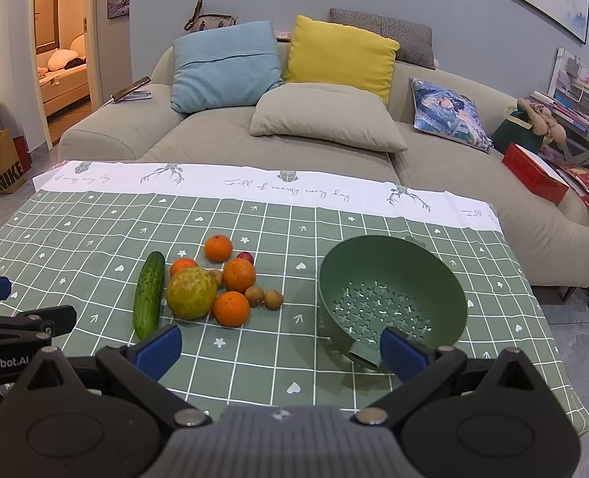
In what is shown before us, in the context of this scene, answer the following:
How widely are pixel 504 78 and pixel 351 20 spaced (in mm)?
882

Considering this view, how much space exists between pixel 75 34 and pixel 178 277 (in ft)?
17.998

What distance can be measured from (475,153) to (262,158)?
2.632 ft

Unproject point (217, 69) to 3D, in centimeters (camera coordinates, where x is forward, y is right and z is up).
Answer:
(104.2, -29.2, 66.2)

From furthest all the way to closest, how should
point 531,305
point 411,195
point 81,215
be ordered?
1. point 411,195
2. point 81,215
3. point 531,305

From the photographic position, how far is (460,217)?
653 millimetres

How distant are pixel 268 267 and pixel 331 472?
0.434 meters

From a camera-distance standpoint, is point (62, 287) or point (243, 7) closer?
point (62, 287)

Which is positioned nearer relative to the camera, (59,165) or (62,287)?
(62,287)

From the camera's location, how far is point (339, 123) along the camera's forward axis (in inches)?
32.43

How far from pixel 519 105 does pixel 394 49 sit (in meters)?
0.608

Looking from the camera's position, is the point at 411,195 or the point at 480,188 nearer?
the point at 411,195

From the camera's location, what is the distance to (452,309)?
0.364m

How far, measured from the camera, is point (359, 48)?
1060 mm

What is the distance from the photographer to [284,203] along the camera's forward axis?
61.5cm

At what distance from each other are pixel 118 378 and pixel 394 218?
0.611m

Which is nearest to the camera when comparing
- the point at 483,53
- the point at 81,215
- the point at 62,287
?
the point at 62,287

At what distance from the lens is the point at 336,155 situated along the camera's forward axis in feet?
2.660

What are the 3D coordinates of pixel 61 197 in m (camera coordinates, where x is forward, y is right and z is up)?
(0.582, -0.556, 0.110)

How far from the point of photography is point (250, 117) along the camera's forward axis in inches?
39.07

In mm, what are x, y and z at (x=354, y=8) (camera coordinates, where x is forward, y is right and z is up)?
(1160, 297, 1120)

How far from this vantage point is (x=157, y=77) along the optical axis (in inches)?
46.29

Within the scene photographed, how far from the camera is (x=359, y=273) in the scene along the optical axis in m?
0.437
